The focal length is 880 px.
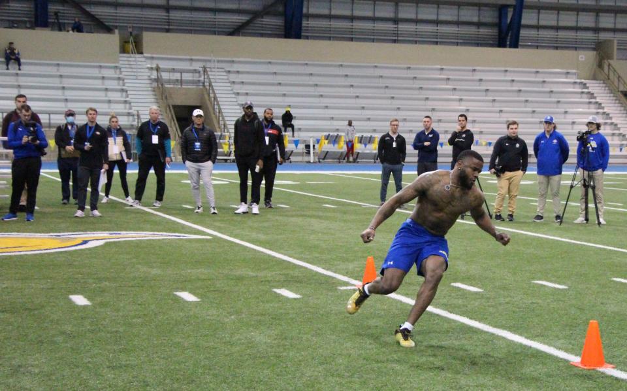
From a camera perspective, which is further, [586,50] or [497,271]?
[586,50]

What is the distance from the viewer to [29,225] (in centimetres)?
1377

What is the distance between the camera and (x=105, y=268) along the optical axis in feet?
31.8

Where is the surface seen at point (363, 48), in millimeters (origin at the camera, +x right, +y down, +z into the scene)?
(2654, -7789, 46750)

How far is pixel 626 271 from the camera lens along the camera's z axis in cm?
1005

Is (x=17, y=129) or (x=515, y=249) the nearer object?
(x=515, y=249)

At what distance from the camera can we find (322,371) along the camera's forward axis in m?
5.71

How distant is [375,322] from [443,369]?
57.4 inches

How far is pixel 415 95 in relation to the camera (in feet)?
148

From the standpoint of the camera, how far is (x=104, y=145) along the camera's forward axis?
50.2 feet

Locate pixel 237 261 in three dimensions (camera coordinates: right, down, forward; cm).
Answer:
(-90, 78, 1044)

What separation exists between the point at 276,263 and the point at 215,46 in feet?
115

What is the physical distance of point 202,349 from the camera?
6.23m

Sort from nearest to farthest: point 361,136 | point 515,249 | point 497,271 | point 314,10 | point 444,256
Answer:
1. point 444,256
2. point 497,271
3. point 515,249
4. point 361,136
5. point 314,10

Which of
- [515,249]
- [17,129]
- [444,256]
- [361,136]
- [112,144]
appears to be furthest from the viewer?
[361,136]

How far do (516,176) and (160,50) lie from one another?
30.5 metres

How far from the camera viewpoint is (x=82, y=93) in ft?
129

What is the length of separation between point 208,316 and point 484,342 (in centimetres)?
229

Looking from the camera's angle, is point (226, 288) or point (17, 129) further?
point (17, 129)

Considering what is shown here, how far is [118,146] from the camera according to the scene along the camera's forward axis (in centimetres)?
1811

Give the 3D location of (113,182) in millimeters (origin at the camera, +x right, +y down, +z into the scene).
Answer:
(-5352, -358, 23531)

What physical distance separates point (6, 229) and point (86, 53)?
29.8m

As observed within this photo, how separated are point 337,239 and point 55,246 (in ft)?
12.8
